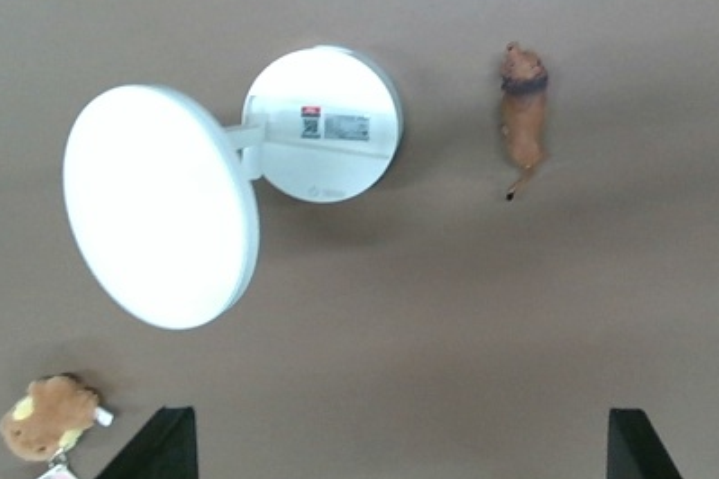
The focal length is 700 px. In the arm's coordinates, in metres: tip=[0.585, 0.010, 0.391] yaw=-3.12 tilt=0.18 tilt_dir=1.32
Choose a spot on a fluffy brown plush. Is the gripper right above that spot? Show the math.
Fluffy brown plush: at (521, 71)
Going straight down, the gripper lands at: (459, 110)
Offset right in the image ≈ 0.045 m
Offset up in the image ≈ 0.039 m
Image right, in the arm's axes = (cos(yaw), sin(yaw)) = (cos(-3.12), sin(-3.12)) = (-1.000, -0.022)
Image up, in the arm's axes = (-sin(yaw), cos(yaw)) = (0.022, -1.000)
Move = offset right × image right + offset up × image up = 0.045 × (-1.000, -0.022) + 0.039 × (0.022, -1.000) = (-0.044, -0.040) m
Target = tip + move = (0.585, 0.010) + (-0.044, -0.040) = (0.541, -0.030) m
Length of the move = √((-0.044)² + (-0.040)²) = 0.059 m
Lined up (within 0.02 m)? 0.059 ≥ 0.02, so no
